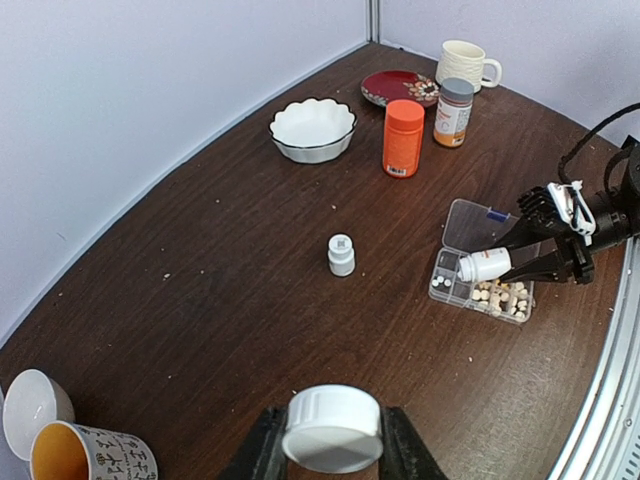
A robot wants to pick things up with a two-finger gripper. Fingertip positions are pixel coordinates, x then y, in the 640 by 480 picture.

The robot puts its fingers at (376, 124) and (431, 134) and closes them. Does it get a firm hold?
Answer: Yes

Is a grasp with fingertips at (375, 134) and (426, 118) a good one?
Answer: Yes

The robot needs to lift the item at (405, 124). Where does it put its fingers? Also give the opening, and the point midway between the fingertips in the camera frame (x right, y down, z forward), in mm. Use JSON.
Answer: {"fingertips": [[378, 125], [429, 131]], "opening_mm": 71, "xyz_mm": [102, -167, 433]}

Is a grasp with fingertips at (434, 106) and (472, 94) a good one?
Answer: Yes

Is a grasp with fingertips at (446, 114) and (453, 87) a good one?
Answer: Yes

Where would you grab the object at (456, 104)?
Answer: [[433, 96], [477, 106]]

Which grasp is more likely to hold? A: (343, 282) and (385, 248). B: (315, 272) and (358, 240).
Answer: B

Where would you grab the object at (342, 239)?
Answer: [[322, 261], [362, 257]]

